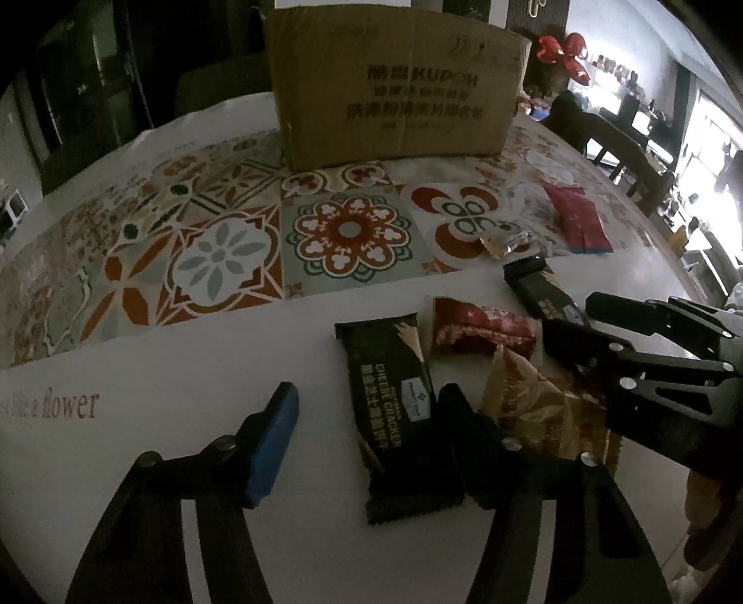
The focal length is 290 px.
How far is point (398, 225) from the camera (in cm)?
18.4
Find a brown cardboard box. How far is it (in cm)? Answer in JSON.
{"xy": [370, 82], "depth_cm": 16.3}
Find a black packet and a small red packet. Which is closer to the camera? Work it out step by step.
Black packet: at (406, 454), depth: about 9.9 cm
Small red packet: at (465, 328), depth: about 12.2 cm
Comparison: 9.9 < 12.2
Answer: black packet
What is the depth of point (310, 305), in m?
0.148
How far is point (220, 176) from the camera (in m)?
0.229
